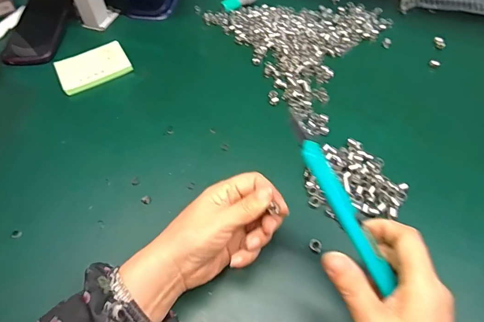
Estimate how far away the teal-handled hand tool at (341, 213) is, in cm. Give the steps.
Edge pixels: (290, 116), (393, 293)
Physical span parallel to the image plane ≈ 15.0 cm
Span in the image = √((393 − 290)² + (293 − 116)²) = 205 px
Focal length ≈ 360 px
Depth = focal length × physical span ÷ span in the image = 360 × 15.0 ÷ 205 = 26.3 cm
